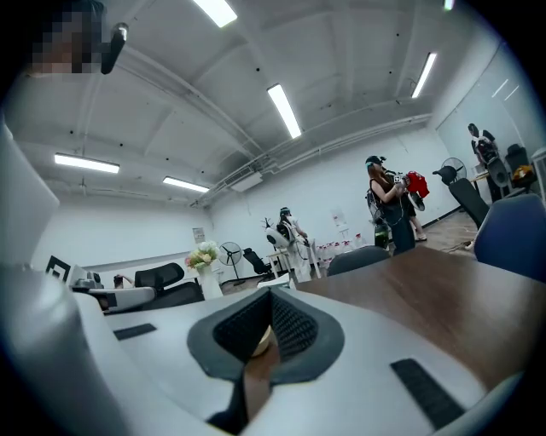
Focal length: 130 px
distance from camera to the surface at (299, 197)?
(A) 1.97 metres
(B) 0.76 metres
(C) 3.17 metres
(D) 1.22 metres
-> C
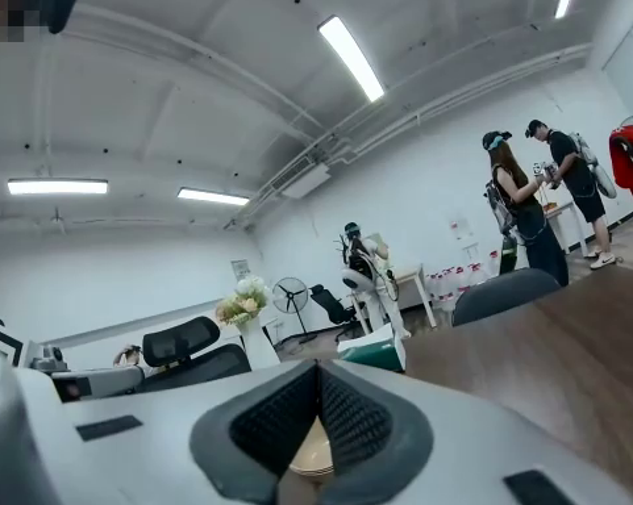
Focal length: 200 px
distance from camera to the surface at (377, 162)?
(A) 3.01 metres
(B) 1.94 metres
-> A
